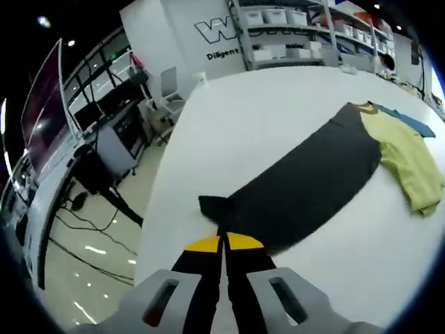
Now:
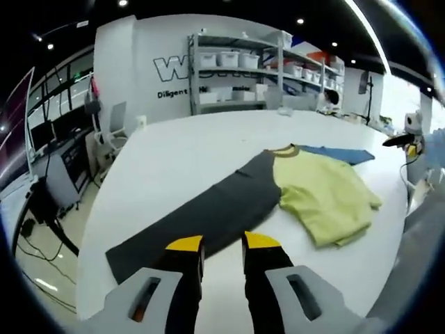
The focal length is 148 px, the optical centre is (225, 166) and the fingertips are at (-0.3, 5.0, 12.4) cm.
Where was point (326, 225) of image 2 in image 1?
[419, 190]
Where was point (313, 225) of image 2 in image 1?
[409, 187]
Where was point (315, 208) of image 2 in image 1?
[411, 169]
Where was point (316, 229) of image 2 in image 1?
[412, 192]
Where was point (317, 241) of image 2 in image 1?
[412, 205]
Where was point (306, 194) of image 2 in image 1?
[399, 154]
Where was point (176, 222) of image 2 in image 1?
[288, 173]
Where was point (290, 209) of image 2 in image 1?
[390, 167]
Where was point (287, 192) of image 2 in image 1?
[385, 147]
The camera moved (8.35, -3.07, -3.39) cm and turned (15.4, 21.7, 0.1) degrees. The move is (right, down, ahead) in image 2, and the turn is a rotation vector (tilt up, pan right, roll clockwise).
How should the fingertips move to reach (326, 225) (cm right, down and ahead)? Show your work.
In image 1: (419, 190)
Lens distortion: too large to triangulate
Estimated depth ≈ 17.4 cm
Right of the camera ≈ 15.6 cm
Down from the camera ≈ 9.1 cm
From the fingertips = (right, down, depth) - fingertips = (15.6, 9.1, 17.4) - (-0.3, 5.0, 12.4) = (15.9, 4.1, 5.0) cm
Between the fingers? no
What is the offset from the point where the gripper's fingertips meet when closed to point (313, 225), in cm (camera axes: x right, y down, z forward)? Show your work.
In image 1: (409, 187)
Lens distortion: too large to triangulate
Estimated depth ≈ 18.8 cm
Right of the camera ≈ 13.8 cm
Down from the camera ≈ 9.3 cm
From the fingertips = (right, down, depth) - fingertips = (13.8, 9.3, 18.8) - (-0.3, 5.0, 12.4) = (14.1, 4.3, 6.4) cm
Between the fingers? no
